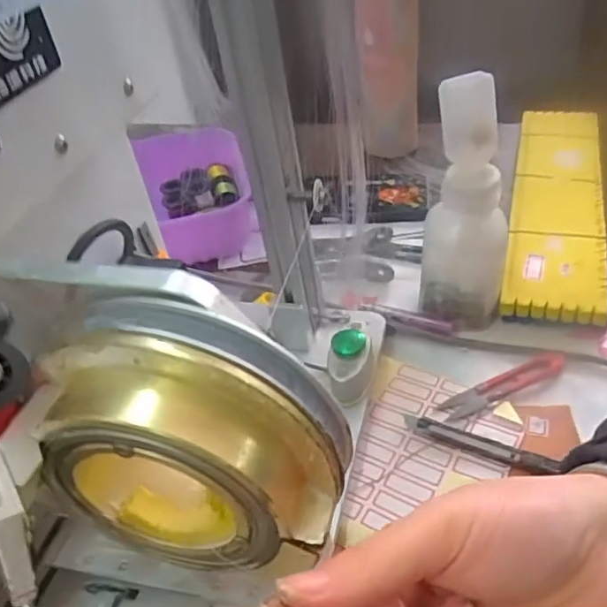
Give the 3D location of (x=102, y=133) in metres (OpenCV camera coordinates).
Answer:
(-0.111, -0.094, 0.345)

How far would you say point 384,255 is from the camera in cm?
54.7

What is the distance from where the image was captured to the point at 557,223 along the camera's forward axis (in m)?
0.513

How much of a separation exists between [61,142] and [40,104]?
0.021 m

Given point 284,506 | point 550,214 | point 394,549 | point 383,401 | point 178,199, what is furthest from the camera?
point 178,199

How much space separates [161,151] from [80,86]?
33.8cm

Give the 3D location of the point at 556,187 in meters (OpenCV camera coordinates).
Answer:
(0.248, -0.113, 0.566)

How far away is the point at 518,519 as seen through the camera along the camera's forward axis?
0.185 metres

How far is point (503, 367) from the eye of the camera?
0.426 metres

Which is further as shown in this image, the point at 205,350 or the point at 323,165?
the point at 323,165

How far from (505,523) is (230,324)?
110mm

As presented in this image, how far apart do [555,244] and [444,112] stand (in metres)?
0.184

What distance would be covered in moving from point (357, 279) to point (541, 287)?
157 mm

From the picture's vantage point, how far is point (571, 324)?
441 mm

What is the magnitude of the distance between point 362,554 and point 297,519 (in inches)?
1.64

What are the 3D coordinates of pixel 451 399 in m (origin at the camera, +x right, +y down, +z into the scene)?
(0.105, 0.068, 0.406)

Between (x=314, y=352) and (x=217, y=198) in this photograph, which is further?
(x=217, y=198)

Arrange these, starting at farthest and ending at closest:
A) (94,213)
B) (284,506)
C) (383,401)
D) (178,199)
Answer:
(178,199) → (383,401) → (94,213) → (284,506)

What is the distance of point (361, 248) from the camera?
0.545 metres

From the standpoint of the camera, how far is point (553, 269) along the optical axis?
0.470 m

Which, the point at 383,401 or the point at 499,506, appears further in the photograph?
the point at 383,401

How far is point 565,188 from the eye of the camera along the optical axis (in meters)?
0.563

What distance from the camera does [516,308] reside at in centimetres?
44.6
